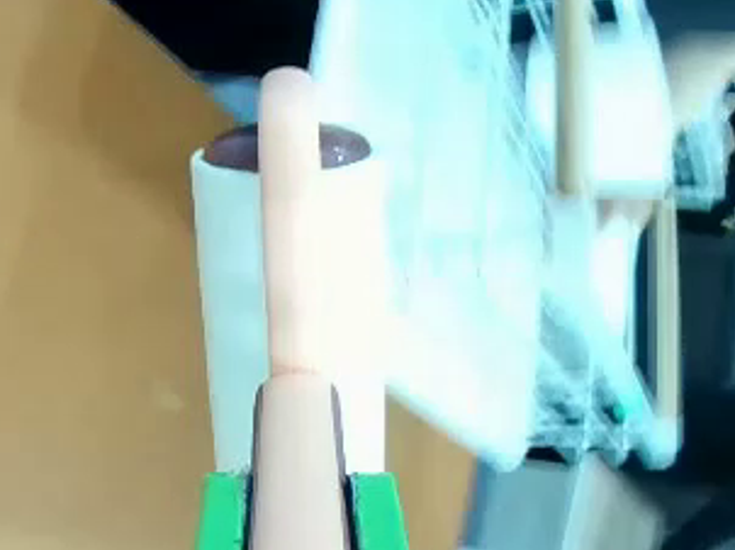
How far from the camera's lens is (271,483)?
0.136 metres

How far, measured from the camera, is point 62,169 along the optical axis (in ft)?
1.650

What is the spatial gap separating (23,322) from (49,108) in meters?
0.127

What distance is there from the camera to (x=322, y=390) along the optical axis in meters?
0.161

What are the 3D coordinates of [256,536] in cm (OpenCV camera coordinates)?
(-1.6, 3.9, 12.6)

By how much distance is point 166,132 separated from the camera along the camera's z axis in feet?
1.915

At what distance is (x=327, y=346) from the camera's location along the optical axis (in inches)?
6.87

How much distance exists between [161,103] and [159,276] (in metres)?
0.117

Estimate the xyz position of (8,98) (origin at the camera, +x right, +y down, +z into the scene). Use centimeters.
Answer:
(-20.1, -10.1, 46.4)

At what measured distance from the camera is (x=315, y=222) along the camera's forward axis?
0.169 m

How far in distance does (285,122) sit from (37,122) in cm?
36.5

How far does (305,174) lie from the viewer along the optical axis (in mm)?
168

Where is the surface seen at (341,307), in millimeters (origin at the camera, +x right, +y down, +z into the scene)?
(-5, 7, 184)

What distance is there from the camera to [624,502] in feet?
6.988

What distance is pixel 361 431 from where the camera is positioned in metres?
0.204
